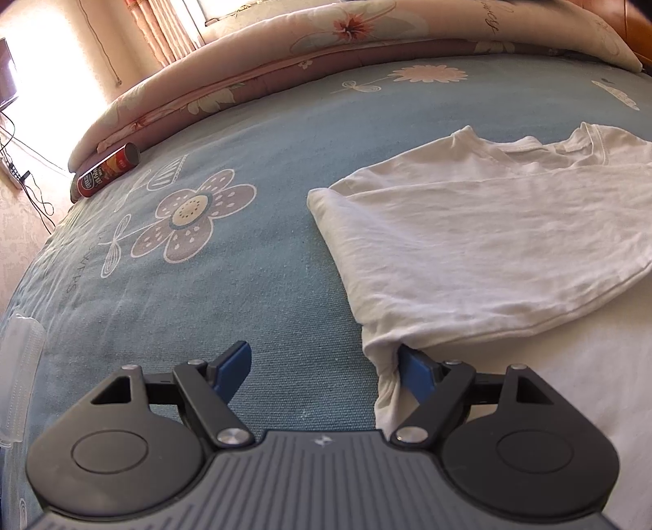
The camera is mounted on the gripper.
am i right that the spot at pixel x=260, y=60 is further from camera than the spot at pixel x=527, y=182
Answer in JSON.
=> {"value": true}
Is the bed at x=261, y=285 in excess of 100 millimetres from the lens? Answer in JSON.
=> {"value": true}
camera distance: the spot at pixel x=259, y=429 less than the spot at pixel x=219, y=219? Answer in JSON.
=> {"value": true}
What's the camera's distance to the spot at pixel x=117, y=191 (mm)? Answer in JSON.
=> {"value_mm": 524}
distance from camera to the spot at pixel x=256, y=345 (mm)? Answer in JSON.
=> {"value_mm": 186}
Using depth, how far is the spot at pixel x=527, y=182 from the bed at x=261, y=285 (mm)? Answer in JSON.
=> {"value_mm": 238}
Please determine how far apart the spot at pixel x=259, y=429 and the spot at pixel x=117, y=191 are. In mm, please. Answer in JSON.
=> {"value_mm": 611}
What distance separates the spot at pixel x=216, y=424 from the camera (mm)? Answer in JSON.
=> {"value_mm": 64}
